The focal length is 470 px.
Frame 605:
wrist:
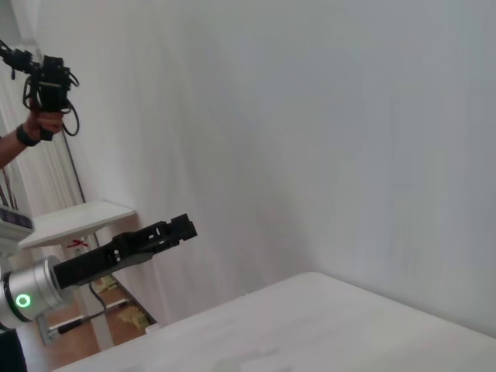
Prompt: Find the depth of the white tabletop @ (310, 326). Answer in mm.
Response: ~619 mm

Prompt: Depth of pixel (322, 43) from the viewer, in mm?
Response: ~646 mm

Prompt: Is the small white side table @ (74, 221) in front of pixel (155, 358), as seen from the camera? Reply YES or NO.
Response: NO

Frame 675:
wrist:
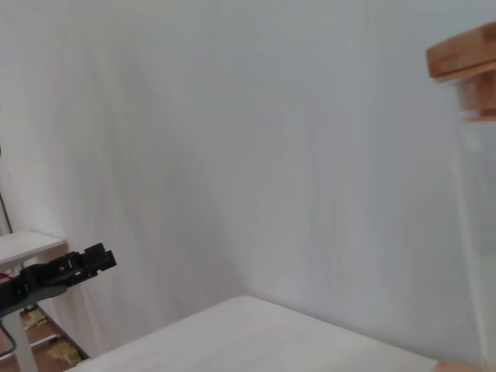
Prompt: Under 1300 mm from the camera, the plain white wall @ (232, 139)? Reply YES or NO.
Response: YES

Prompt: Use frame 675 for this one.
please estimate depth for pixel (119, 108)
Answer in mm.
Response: ~1053 mm

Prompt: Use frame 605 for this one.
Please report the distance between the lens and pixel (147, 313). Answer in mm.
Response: ~2218 mm

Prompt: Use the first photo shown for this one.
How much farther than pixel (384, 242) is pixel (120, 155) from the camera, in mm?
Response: ~1173 mm

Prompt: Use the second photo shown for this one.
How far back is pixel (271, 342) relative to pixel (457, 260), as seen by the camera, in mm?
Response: ~152 mm

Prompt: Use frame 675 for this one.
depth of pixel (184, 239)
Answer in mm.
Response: ~959 mm

